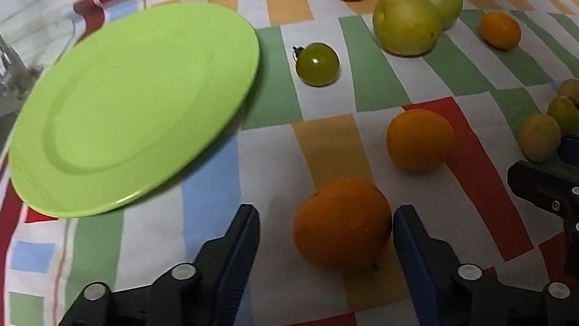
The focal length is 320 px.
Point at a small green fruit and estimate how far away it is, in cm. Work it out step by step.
Location: (318, 64)
Edge pixels: (314, 42), (320, 87)
Span in pixels = sqrt((320 - 314)^2 + (87 - 42)^2) = 45 px
Actual span: about 2.9 cm
Distance from the camera = focal length * actual span / span in pixels = 320 * 2.9 / 45 = 20.6 cm
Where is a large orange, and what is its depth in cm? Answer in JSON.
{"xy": [343, 224], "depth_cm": 11.2}
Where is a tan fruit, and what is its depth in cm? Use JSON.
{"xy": [539, 136], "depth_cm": 15.2}
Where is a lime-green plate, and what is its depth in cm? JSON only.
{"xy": [134, 110], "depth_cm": 19.3}
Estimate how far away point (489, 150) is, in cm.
17.1
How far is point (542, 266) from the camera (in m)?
0.122
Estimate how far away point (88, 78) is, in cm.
22.0
